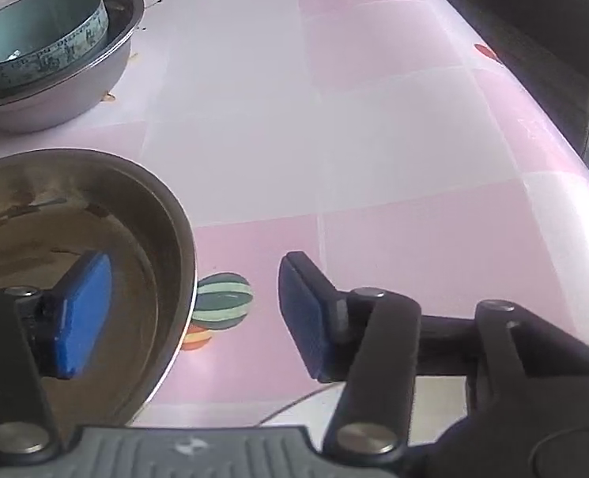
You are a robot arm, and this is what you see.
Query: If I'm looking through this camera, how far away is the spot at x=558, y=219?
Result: around 0.257 m
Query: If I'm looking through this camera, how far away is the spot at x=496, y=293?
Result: around 0.239 m
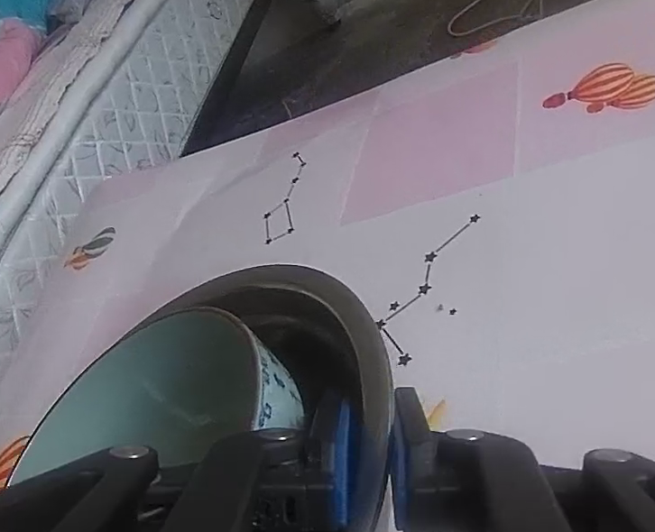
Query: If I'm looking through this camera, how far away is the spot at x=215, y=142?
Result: around 1.183 m
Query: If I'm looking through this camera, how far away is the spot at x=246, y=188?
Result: around 0.442 m
